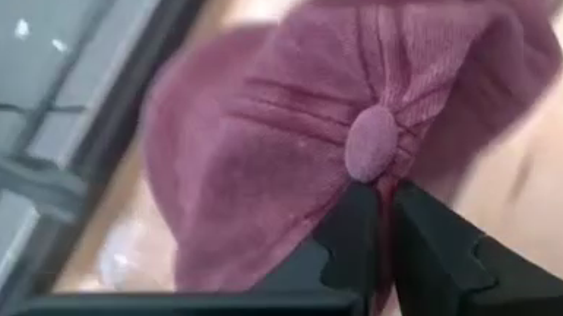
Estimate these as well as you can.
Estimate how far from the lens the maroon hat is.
Estimated at 10.3 cm.
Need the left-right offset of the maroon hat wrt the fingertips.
0.8 cm to the left, approximately.
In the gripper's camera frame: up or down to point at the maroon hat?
Move up in the image.
